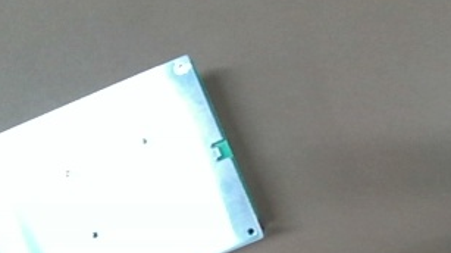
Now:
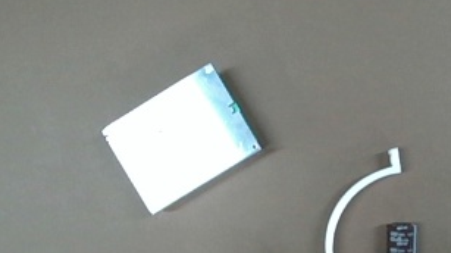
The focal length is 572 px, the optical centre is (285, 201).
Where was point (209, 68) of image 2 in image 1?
[183, 64]
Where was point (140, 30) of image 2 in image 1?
out of view
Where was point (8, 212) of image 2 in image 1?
out of view
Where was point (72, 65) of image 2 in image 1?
out of view
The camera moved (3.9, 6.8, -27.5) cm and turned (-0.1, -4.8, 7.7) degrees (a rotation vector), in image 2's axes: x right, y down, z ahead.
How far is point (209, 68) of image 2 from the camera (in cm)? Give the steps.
Match in image 1: (183, 64)
Lens distortion: small
With the camera's turn undone = (183, 64) rotated by (0.1, 4.8, -7.7) degrees = (214, 76)
Shift in y = 76 - 68 = 8 px, too small to triangulate
Estimated depth ≈ 55.9 cm
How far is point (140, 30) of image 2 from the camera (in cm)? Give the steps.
Match in image 1: out of view, so can't triangulate
Estimated depth ≈ 59.8 cm
